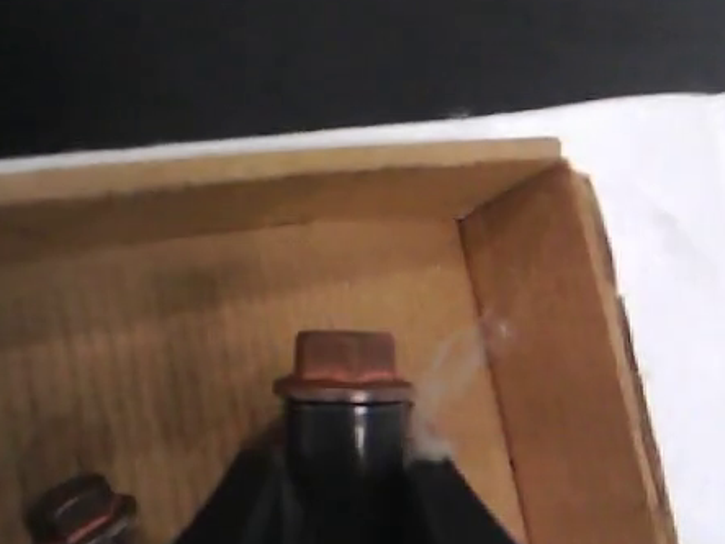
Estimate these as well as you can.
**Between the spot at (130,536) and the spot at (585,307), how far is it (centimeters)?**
about 12.0 centimeters

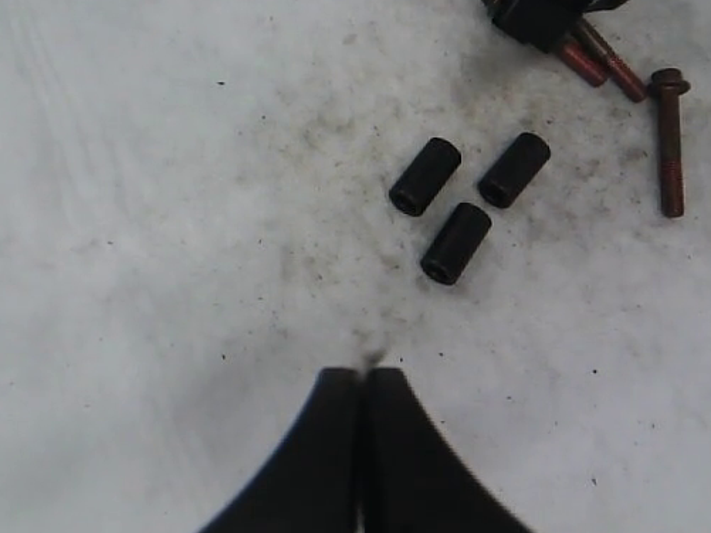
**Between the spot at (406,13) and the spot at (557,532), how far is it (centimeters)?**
about 24.0 centimeters

